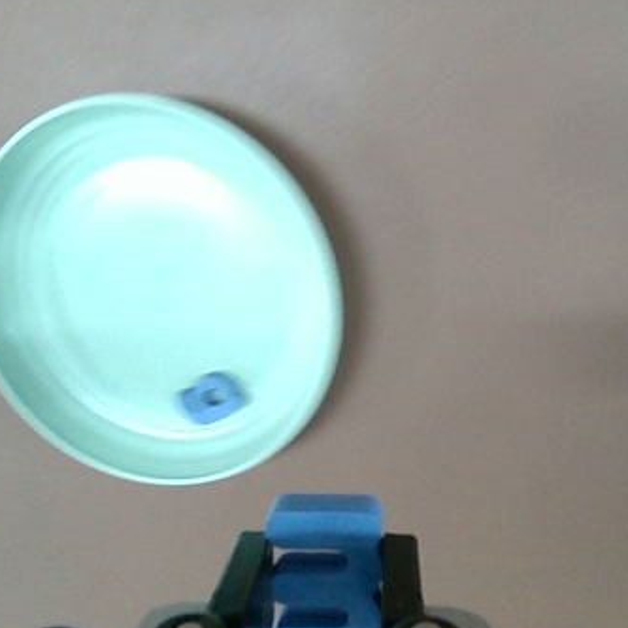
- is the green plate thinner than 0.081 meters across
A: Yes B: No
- B
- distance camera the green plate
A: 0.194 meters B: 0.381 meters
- B
